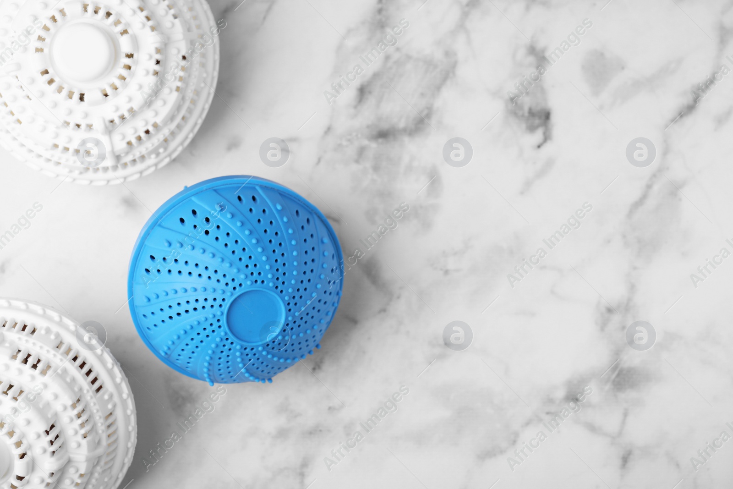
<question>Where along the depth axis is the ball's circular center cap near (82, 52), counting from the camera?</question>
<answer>Maybe 13.1 inches.</answer>
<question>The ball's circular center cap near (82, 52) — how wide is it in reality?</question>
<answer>Looks like 1.1 inches.</answer>
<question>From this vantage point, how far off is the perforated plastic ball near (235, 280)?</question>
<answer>Roughly 12.8 inches from the viewpoint.</answer>
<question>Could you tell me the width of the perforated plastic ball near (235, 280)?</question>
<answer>My estimate is 3.9 inches.</answer>
